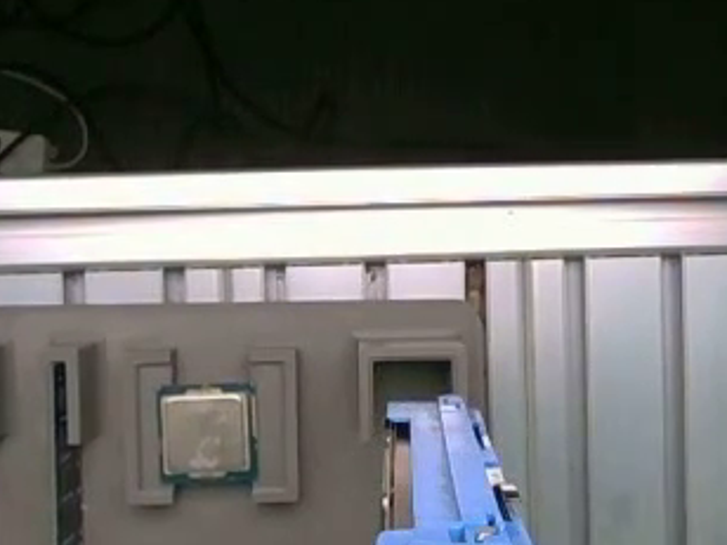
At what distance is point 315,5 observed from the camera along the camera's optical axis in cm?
118.6

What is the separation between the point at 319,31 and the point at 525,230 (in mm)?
877

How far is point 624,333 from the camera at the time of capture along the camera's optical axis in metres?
0.369

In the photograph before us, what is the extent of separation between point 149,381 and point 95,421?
0.086 ft

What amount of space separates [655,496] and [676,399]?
0.040 m

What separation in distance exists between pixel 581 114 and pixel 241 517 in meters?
0.942

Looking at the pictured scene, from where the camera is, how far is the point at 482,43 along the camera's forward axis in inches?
46.78

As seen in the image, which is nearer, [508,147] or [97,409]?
[97,409]

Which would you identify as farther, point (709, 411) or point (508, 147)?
point (508, 147)

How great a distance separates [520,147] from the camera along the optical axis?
1195 mm

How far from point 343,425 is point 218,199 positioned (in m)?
0.101

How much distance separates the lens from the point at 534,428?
37.1 centimetres

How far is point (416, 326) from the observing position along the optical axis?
358 mm

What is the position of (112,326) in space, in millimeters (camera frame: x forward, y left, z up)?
(363, 96, -21)

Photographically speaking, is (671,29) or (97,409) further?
(671,29)

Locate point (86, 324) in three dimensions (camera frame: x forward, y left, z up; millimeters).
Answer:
(363, 106, -20)

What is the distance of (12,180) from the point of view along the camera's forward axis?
14.60 inches

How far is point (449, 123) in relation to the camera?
1192 millimetres

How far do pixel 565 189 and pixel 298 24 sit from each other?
0.882 m

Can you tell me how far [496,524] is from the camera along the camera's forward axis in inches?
5.75

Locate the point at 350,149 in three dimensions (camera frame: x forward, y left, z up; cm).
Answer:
(119.4, 1.5, 15.7)
